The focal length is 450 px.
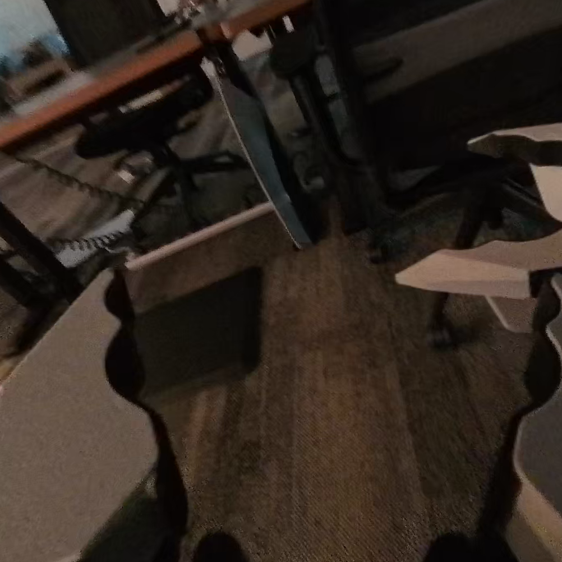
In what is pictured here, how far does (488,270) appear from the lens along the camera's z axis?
18.8 centimetres

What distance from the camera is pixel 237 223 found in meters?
1.92

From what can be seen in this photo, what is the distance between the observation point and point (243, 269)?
63.47 inches

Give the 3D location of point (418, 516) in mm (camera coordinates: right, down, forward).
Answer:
(238, 404, 724)

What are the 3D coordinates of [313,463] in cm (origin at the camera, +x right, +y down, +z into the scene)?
(7.3, 37.5, 89.8)

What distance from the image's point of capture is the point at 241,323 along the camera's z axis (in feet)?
4.47

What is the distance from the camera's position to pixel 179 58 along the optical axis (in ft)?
3.79

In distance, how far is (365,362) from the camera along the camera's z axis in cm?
103.8

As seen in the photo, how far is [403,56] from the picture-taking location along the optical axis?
711mm

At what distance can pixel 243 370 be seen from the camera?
3.989ft

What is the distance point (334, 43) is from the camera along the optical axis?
693mm
